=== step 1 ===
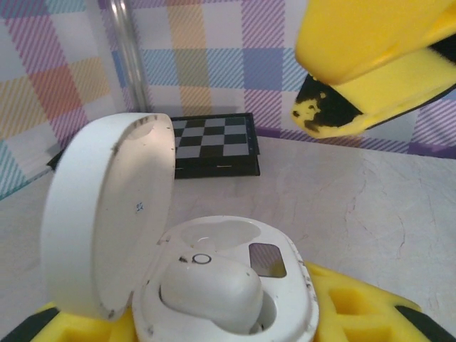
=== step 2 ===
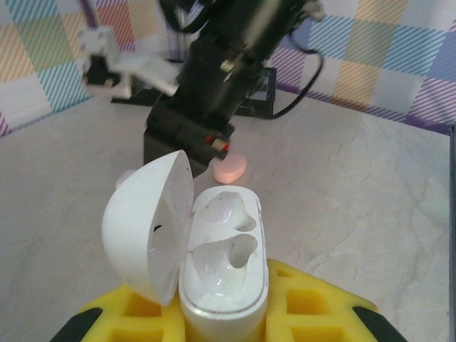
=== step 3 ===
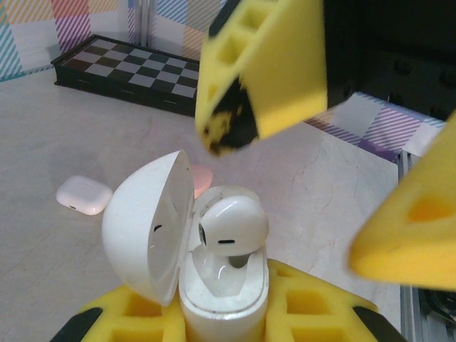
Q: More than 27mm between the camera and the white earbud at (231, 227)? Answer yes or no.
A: yes
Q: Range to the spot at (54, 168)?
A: roughly 373mm
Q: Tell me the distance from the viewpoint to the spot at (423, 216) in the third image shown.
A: roughly 44mm
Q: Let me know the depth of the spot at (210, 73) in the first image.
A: roughly 655mm
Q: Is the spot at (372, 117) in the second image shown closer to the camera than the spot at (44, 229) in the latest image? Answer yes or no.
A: no
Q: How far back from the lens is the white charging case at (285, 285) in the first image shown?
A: roughly 60mm
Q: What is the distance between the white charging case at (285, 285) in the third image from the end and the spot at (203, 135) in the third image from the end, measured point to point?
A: roughly 472mm
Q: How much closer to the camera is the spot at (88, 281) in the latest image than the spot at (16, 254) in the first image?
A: 77mm
